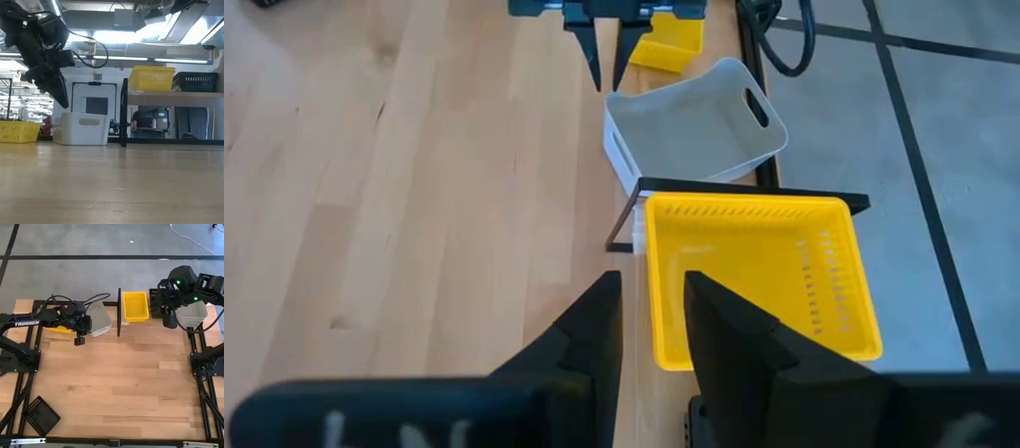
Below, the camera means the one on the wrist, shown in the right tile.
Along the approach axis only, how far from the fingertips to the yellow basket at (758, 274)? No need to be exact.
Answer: Close to 19 centimeters.
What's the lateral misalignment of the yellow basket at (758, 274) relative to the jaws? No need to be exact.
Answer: Probably 10 centimeters to the right.
